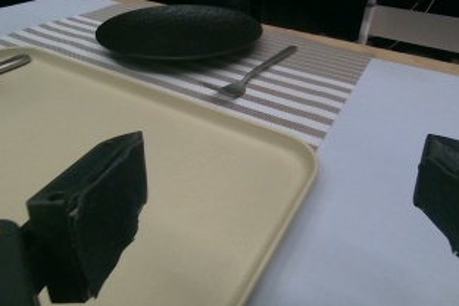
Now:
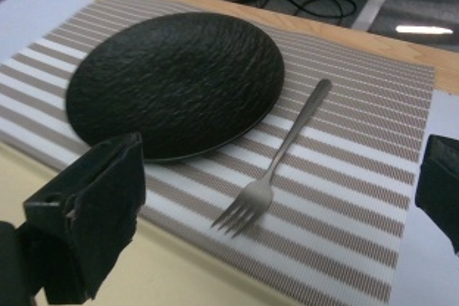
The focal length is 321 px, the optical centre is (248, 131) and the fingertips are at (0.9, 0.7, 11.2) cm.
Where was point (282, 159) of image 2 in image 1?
[253, 76]
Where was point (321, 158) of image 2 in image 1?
[282, 78]
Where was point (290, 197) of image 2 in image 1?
[257, 93]
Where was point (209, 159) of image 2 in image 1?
[198, 73]
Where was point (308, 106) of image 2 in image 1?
[276, 56]
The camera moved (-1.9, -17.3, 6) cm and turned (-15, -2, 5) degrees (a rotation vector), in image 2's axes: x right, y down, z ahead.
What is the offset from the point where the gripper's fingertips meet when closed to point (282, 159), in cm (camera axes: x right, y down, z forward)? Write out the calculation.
In image 1: (253, 76)
Lens distortion: small
With the camera's turn undone = (253, 76) rotated by (15, 2, -5) degrees = (256, -18)
Parallax in y = -18 - 159 = -177 px
Pixels from centre = -18 - 131 = -149 px
Depth = (focal length * move down - pixels from centre * move ahead) / parallax = (321 * (-17.3) - (-149) * 6) / (-177) = (-5553.3 - (-894)) / (-177) = -4659.3 / (-177) = 26.3 cm
Right of the camera = (x - centre x) * depth / focal length = (282 - 248) * 26.3 / 321 = 2.8 cm
Down from the camera = (y - centre y) * depth / focal length = (159 - 131) * 26.3 / 321 = 2.3 cm
From the fingertips = (right, down, depth) - fingertips = (2.8, 2.3, 26.3) - (0.9, 0.7, 11.2) = (1.9, 1.6, 15.1) cm
Between the fingers? no
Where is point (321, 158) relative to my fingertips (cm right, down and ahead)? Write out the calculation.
In image 1: (282, 78)
Lens distortion: small
With the camera's turn undone = (282, 78) rotated by (15, 2, -5) degrees = (288, -18)
Parallax in y = -18 - 158 = -176 px
Pixels from centre = -18 - 131 = -149 px
Depth = (focal length * move down - pixels from centre * move ahead) / parallax = (321 * (-17.3) - (-149) * 6) / (-176) = (-5553.3 - (-894)) / (-176) = -4659.3 / (-176) = 26.5 cm
Right of the camera = (x - centre x) * depth / focal length = (321 - 248) * 26.5 / 321 = 6.0 cm
Down from the camera = (y - centre y) * depth / focal length = (158 - 131) * 26.5 / 321 = 2.2 cm
From the fingertips = (right, down, depth) - fingertips = (6.0, 2.2, 26.5) - (0.9, 0.7, 11.2) = (5.1, 1.5, 15.3) cm
Between the fingers? no
